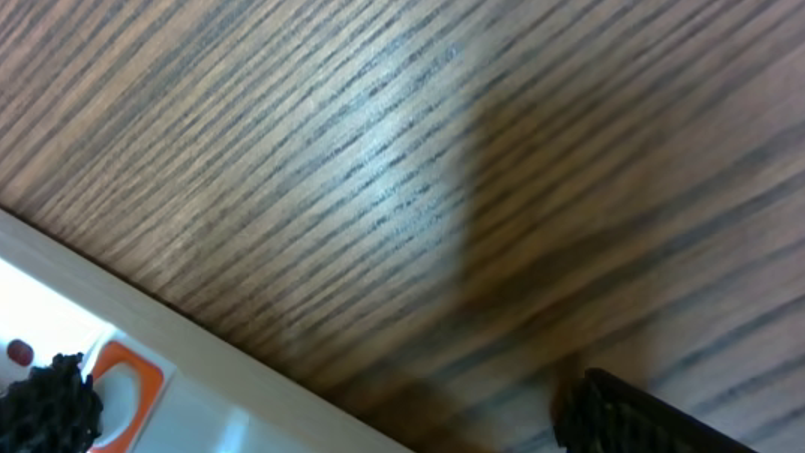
Would you need to slide right to line up with the switch at (123, 386)?
(1) Yes
(2) No
Answer: 2
Would you need to slide right to line up with the socket at (20, 353)?
(1) Yes
(2) No
Answer: 2
